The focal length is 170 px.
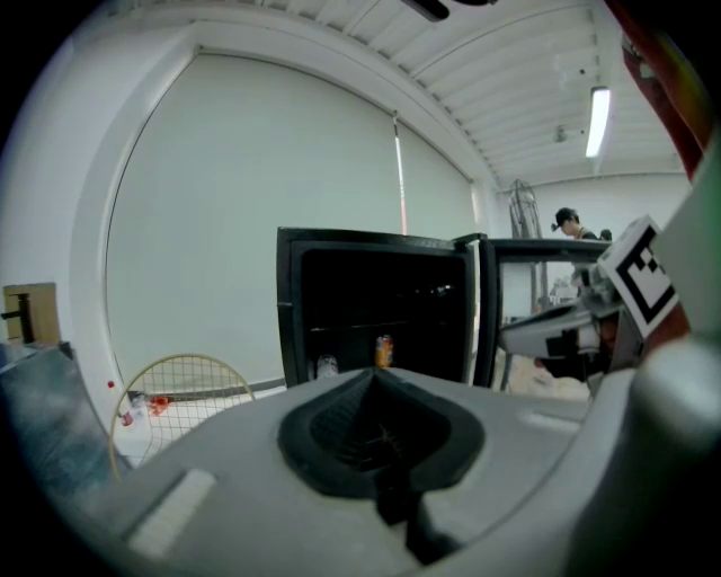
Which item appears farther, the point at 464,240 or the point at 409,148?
the point at 409,148

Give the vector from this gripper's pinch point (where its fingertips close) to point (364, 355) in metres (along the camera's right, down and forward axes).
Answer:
(-0.017, 0.185, 0.453)

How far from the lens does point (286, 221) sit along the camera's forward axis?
77.3cm

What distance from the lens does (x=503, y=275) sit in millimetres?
275

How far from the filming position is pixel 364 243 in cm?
28.0

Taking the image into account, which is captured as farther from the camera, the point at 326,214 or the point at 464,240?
the point at 326,214

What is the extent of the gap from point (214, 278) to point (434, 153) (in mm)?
2314

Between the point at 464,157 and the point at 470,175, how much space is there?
390mm

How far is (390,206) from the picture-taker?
1.173 m

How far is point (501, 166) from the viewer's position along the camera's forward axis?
2.003 meters

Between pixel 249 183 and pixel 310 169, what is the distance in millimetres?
342

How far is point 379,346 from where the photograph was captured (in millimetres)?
554

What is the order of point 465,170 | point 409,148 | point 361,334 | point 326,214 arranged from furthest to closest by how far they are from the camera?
point 465,170 > point 409,148 > point 326,214 > point 361,334

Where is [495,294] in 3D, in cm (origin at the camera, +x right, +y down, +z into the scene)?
(23.6, 1.5, 27.1)

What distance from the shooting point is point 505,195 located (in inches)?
87.72

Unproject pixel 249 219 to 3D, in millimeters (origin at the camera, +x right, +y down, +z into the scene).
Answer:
(-548, -316, 671)

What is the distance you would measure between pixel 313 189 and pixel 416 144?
133.1 centimetres

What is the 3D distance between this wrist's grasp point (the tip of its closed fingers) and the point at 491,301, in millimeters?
277

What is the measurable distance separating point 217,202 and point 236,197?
0.284 ft

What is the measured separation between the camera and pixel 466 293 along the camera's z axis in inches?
13.14

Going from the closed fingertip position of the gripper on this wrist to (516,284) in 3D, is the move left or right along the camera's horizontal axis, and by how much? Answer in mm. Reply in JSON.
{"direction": "right", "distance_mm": 285}

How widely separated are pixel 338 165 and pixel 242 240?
722mm

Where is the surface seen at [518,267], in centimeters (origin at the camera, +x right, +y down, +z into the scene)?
(29.5, -3.7, 26.6)

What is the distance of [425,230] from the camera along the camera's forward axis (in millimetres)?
1413

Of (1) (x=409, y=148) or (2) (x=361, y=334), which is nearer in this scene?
(2) (x=361, y=334)

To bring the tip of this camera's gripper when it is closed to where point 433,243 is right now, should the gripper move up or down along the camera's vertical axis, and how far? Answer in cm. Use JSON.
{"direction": "up", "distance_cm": 13.7}

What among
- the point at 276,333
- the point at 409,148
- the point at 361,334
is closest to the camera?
the point at 361,334
